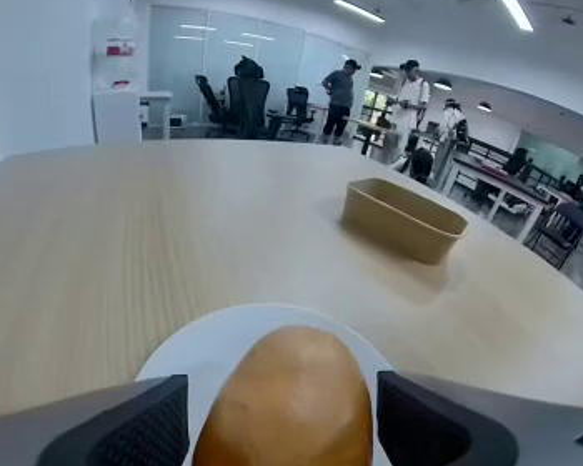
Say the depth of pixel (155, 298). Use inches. About 6.3 inches
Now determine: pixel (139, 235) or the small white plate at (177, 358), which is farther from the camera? Pixel (139, 235)
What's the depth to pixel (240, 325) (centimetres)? About 14.9 centimetres
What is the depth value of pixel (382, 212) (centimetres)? About 28.8 centimetres
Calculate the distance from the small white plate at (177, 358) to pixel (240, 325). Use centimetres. About 4.3 centimetres
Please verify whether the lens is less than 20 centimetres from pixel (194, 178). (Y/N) N
